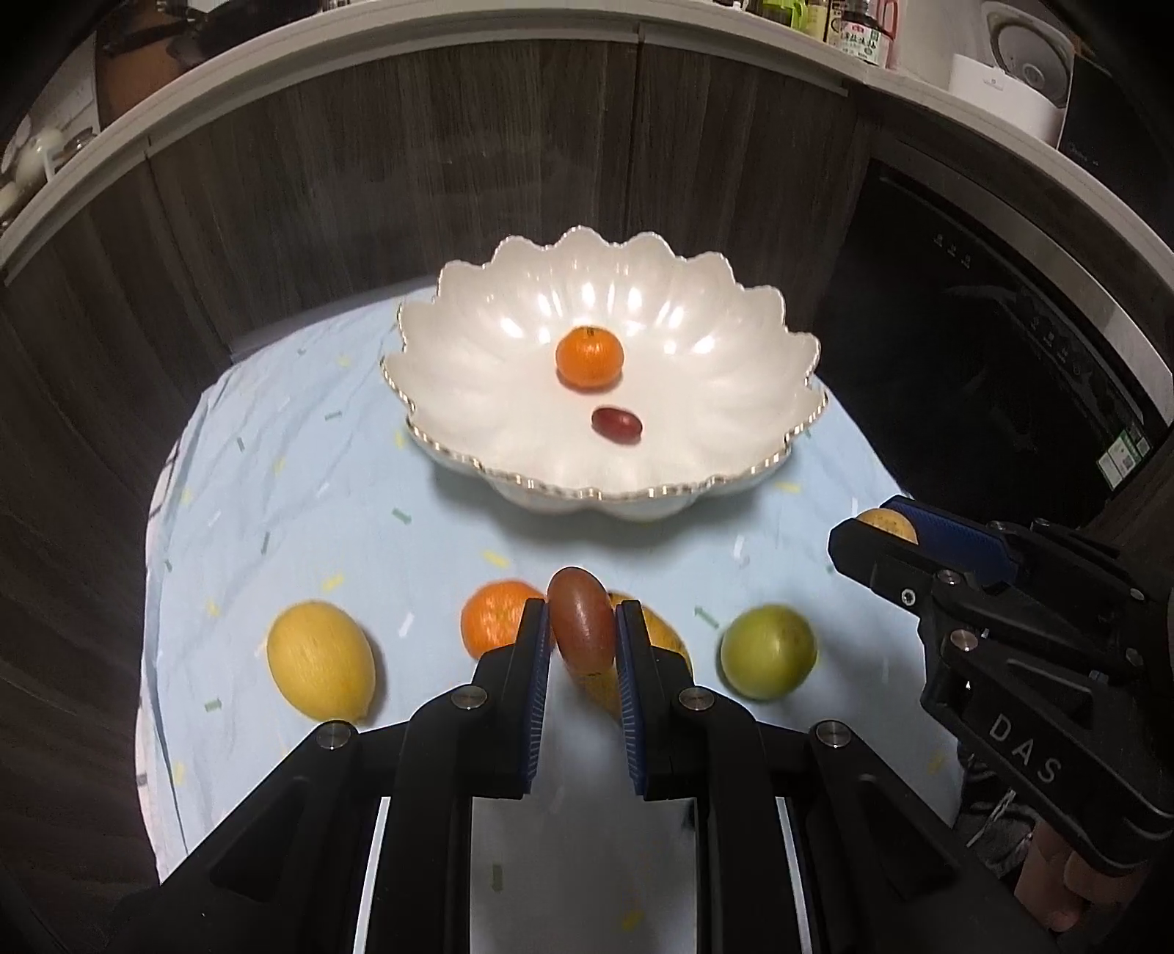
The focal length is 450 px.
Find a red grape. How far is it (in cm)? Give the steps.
Pixel: (617, 424)
Edge pixels: (591, 420), (641, 431)
Apparent size = sqrt((641 - 591)**2 + (431 - 420)**2) = 51 px
Real size ~ 3.2 cm
Depth = focal length * real size / apparent size = 450 * 3.2 / 51 = 28.2 cm
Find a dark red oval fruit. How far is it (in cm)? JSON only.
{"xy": [582, 621], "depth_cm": 11.3}
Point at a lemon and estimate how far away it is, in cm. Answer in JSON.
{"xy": [321, 659], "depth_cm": 16.4}
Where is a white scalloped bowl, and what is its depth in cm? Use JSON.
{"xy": [485, 382], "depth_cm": 31.5}
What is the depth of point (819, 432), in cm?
29.8
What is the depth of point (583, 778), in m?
0.181
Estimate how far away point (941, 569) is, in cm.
9.1
